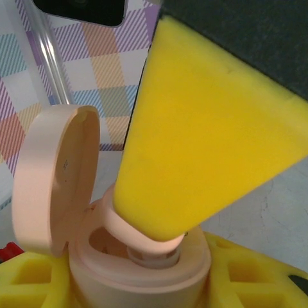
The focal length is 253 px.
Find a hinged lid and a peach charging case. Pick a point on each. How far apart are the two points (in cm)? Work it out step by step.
Hinged lid: at (52, 183), depth ~ 4.9 cm
Peach charging case: at (148, 270), depth ~ 5.4 cm
Difference in the image plane ~ 2.7 cm
Depth difference = 5.4 - 4.9 = 0.5 cm
Distance = sqrt(difference in the image plane**2 + depth difference**2) = sqrt(2.7**2 + 0.5**2) = 2.7 cm
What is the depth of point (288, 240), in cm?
35.5
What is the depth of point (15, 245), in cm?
41.0
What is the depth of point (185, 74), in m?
0.04
